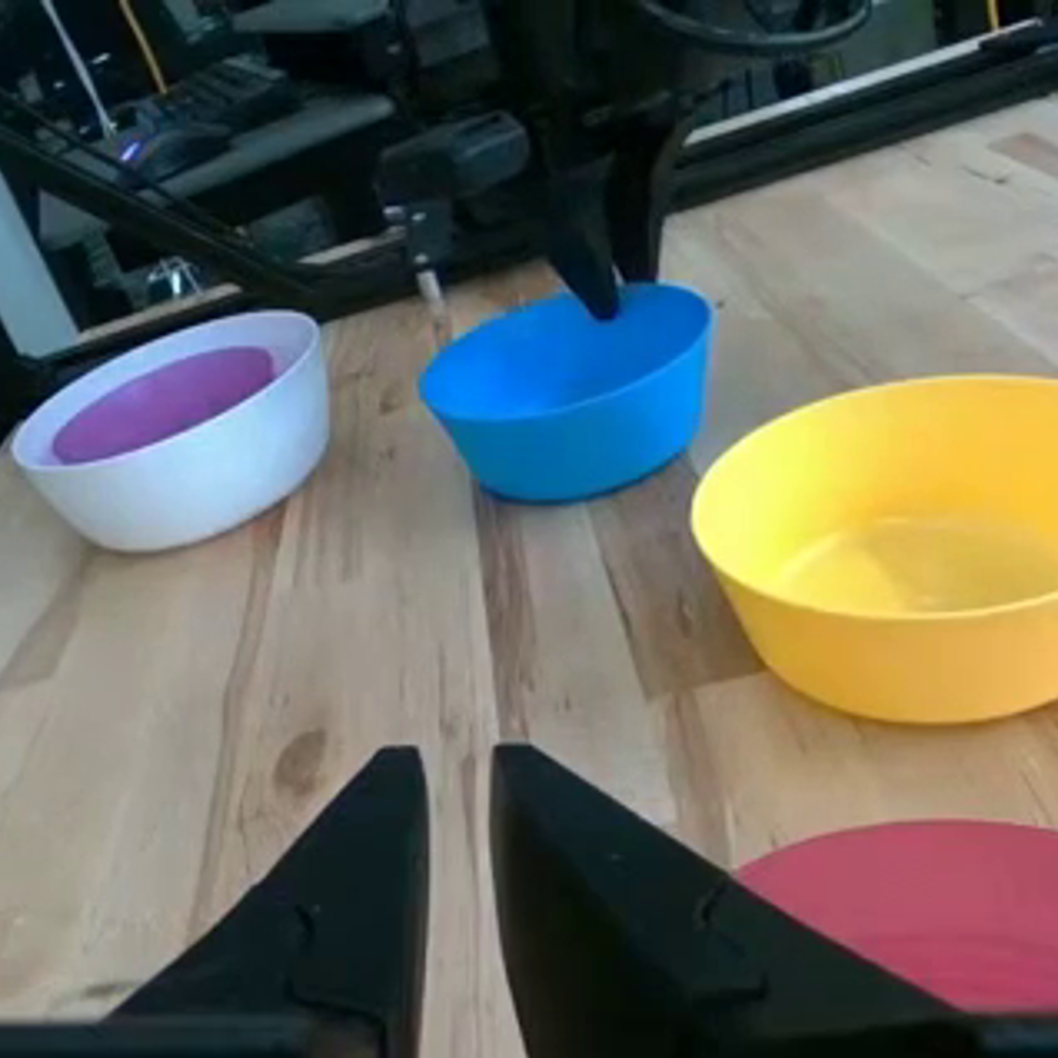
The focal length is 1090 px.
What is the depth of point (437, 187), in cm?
40.1
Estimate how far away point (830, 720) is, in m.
0.296
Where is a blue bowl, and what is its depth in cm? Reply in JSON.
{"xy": [557, 360], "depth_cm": 48.6}
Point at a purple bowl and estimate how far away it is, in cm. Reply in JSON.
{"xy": [207, 380], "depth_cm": 61.0}
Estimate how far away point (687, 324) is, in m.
0.441
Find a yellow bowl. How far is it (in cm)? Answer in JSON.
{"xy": [939, 517], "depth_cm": 34.0}
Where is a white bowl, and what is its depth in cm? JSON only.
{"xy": [158, 497], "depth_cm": 48.7}
